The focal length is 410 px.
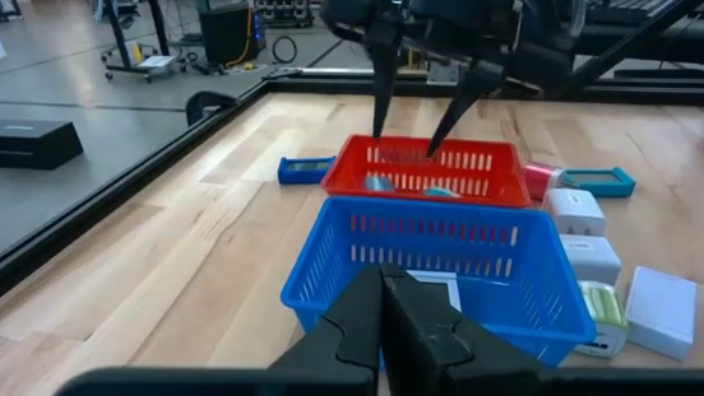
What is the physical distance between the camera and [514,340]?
0.196m

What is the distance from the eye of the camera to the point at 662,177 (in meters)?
0.434

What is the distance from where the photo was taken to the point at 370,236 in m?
0.309

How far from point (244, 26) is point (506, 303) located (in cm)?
456.6

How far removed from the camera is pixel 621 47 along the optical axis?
0.617 meters

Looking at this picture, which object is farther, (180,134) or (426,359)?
(180,134)

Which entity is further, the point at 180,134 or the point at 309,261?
the point at 180,134

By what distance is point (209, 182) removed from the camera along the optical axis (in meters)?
0.451

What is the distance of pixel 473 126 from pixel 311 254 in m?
0.391

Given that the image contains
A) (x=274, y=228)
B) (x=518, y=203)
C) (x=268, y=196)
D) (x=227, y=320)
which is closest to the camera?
(x=227, y=320)

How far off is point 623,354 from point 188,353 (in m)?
0.266

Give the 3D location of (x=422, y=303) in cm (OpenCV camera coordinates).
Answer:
(1.4, 2.1, 8.0)

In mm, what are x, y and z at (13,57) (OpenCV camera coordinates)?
(-4107, -1701, 4887)

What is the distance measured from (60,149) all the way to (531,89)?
301.4 centimetres

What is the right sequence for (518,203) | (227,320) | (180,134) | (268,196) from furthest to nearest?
(180,134), (268,196), (518,203), (227,320)

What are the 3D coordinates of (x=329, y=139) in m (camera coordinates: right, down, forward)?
(-0.030, -0.077, 0.547)

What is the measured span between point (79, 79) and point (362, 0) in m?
4.995

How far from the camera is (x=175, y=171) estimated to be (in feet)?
1.568

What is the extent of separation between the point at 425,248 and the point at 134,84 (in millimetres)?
4466

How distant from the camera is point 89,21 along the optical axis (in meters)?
5.681

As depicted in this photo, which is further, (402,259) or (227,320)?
(402,259)

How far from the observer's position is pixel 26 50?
4.980m

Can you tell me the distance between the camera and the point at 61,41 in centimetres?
519.5
